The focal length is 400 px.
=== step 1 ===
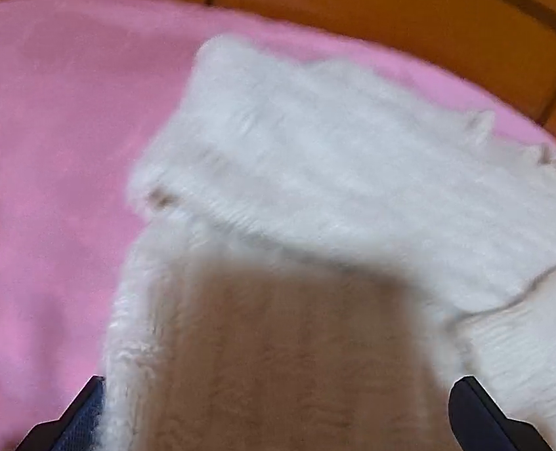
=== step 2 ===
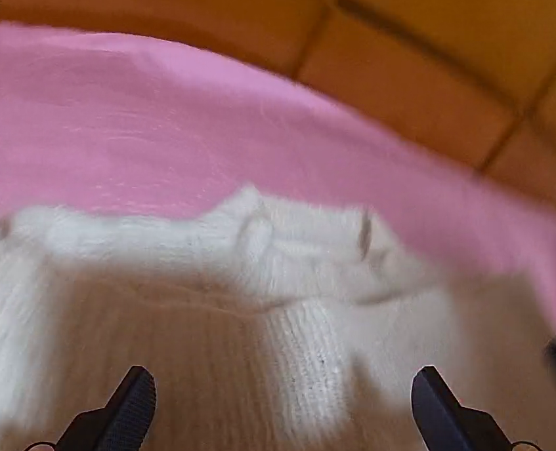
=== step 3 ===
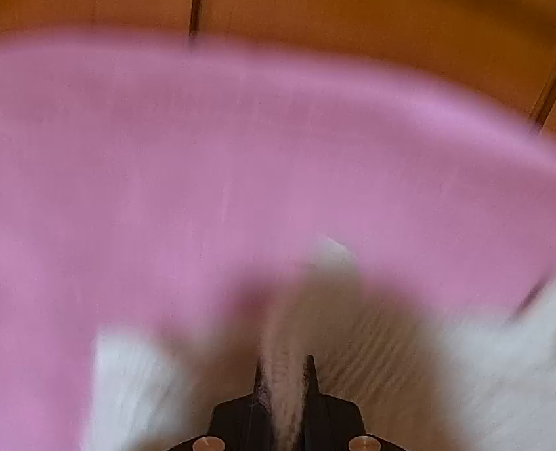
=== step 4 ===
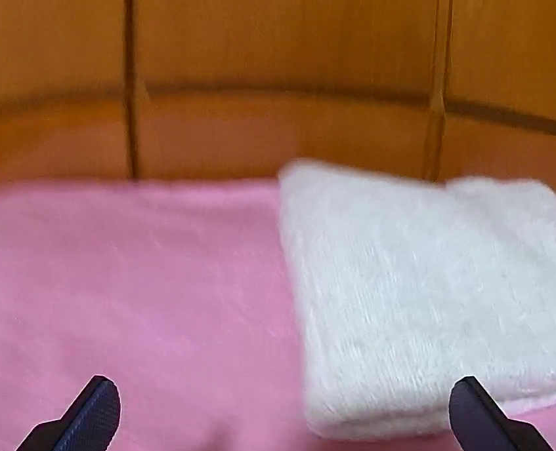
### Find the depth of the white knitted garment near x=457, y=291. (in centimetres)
About 16.8cm.

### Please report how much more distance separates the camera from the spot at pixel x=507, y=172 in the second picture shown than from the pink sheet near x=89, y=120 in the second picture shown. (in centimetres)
About 37.7cm.

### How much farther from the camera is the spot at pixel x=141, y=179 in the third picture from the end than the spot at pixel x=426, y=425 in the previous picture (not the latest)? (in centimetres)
14.5cm.

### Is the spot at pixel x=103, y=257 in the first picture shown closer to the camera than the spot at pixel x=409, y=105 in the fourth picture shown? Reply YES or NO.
YES.

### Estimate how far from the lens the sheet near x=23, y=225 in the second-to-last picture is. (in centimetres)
About 17.1cm.

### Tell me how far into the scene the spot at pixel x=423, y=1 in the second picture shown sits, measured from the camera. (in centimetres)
About 44.0cm.

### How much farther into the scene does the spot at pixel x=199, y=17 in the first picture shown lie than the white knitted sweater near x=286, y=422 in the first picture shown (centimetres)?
About 24.8cm.

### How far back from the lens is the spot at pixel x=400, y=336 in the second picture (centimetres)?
About 23.9cm.

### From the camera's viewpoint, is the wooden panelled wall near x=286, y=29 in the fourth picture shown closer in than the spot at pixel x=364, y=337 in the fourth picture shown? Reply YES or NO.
NO.

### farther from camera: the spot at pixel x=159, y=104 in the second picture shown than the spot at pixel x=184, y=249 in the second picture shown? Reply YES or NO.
YES.

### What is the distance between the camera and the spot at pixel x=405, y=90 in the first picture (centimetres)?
About 29.2cm.

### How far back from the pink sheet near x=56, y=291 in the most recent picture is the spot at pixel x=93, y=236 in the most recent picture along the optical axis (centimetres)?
About 9.2cm.

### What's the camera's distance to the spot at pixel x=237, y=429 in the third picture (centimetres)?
About 8.2cm.

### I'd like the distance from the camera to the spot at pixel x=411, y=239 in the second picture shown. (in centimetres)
About 36.0cm.

